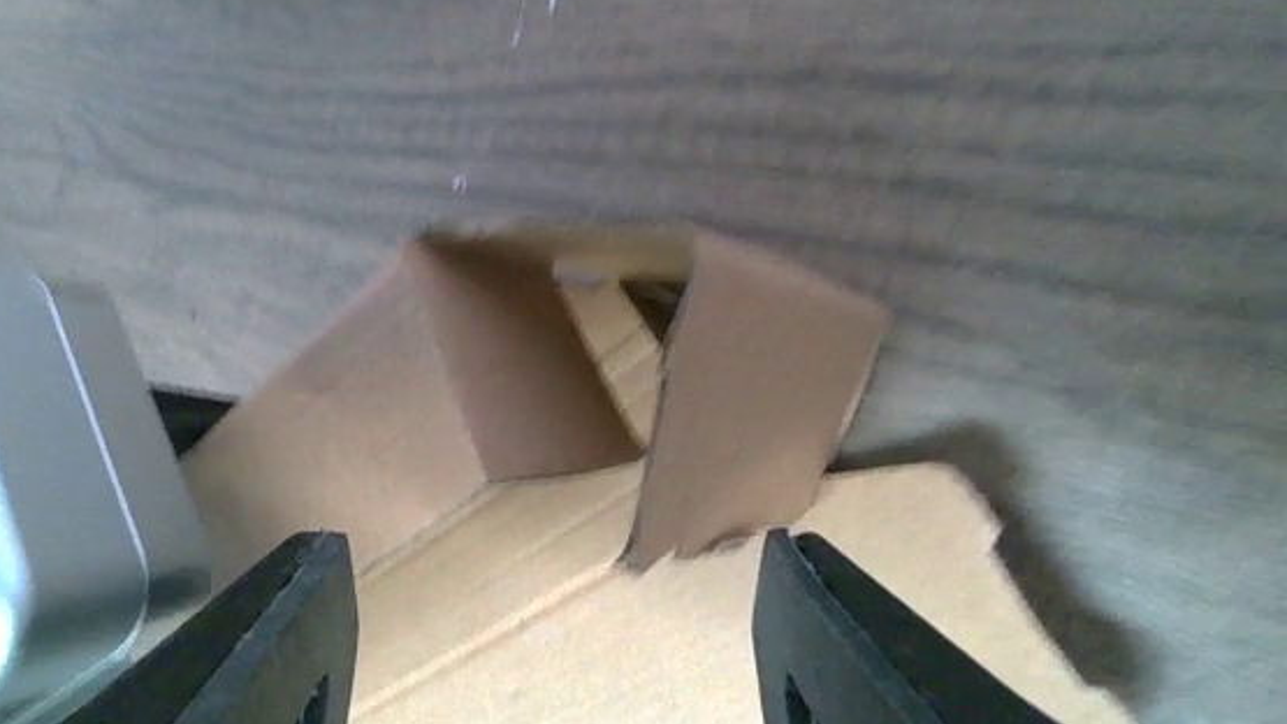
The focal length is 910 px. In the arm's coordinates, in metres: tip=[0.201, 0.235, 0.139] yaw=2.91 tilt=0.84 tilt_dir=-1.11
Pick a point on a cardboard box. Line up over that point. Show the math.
Cardboard box: at (464, 428)
Spot straight below the gripper: (885, 503)
Gap right in the picture ≈ -0.036 m
Gap up in the picture ≈ 0.016 m
Picture right, in the arm's axes = (cos(yaw), sin(yaw)) = (cos(2.91), sin(2.91)) = (-0.973, 0.230)
Picture up, in the arm's axes = (-sin(yaw), cos(yaw)) = (-0.230, -0.973)
Move = gap right × picture right + gap up × picture up = -0.036 × (-0.973, 0.230) + 0.016 × (-0.230, -0.973) = (0.031, -0.024) m
Target = tip + move = (0.201, 0.235) + (0.031, -0.024) = (0.232, 0.211) m
Distance to move = √(0.031² + (-0.024)²) = 0.039 m
Lined up to begin with (within 0.02 m)? 0.039 ≥ 0.02, so no
